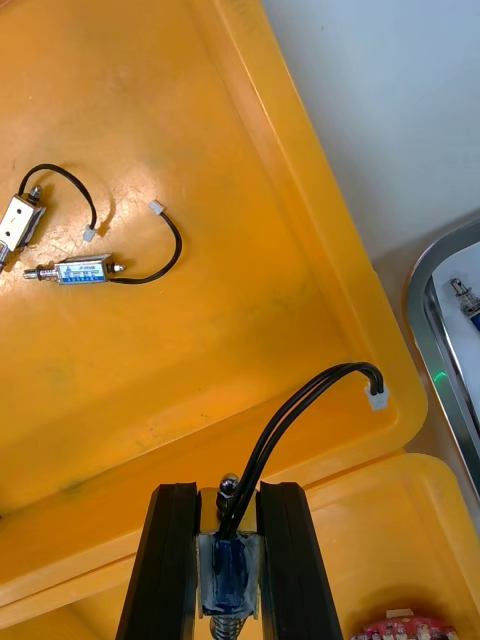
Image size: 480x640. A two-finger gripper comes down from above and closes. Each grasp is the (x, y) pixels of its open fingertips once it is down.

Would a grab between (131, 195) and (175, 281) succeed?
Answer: Yes

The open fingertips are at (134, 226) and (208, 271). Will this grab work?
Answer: Yes

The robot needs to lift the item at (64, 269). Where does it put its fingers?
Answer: [[95, 236], [113, 300]]

